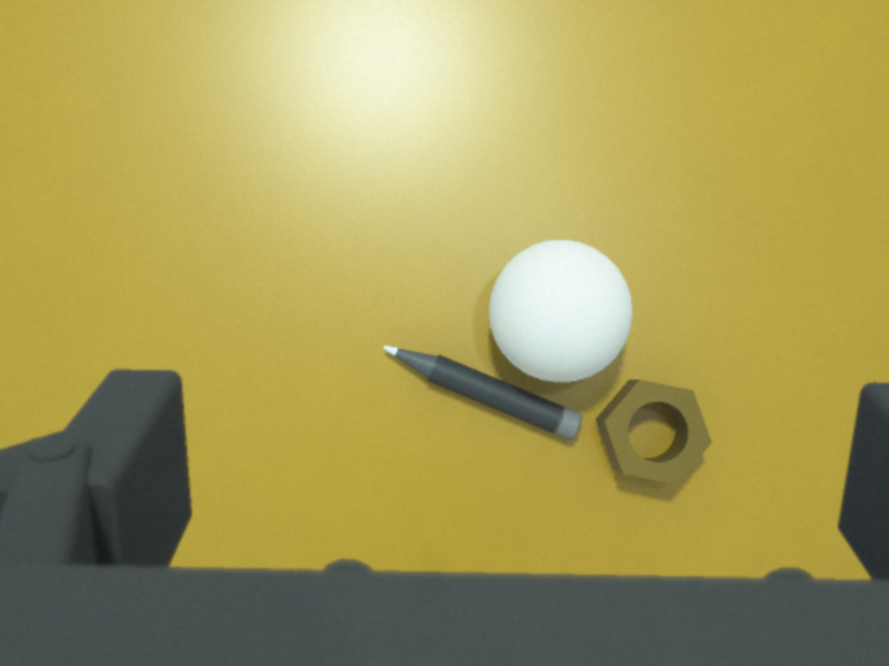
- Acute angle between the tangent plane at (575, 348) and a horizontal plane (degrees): 34
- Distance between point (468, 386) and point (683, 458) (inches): 4
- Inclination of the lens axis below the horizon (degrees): 87
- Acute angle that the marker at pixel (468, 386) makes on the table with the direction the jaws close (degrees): 22
